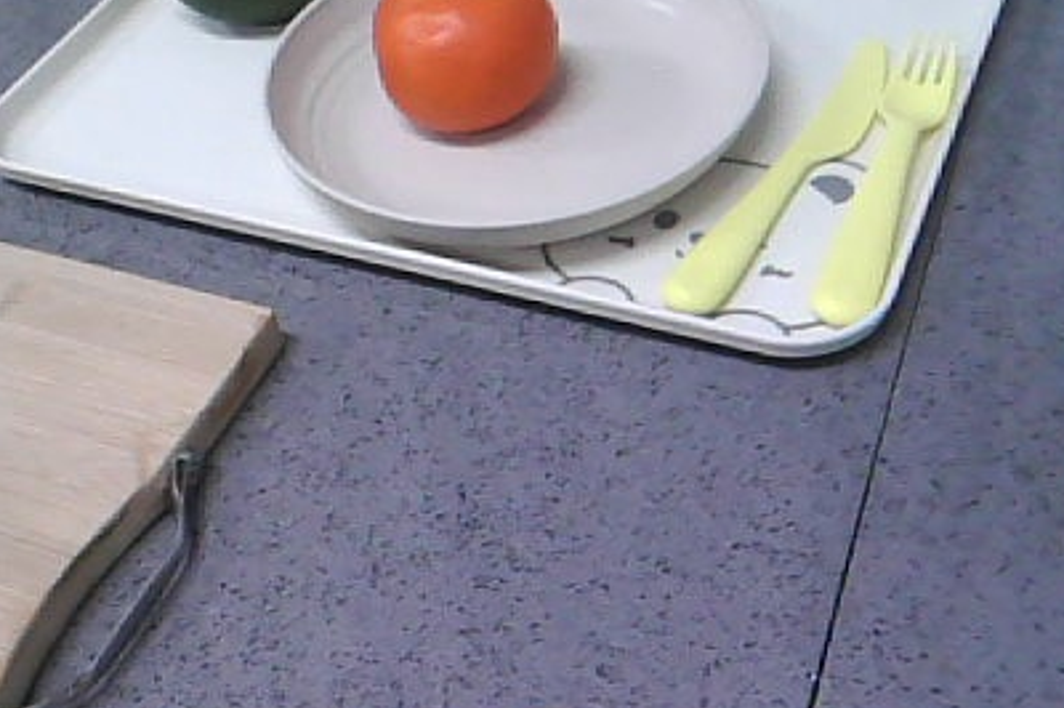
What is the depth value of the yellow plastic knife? 453 mm.
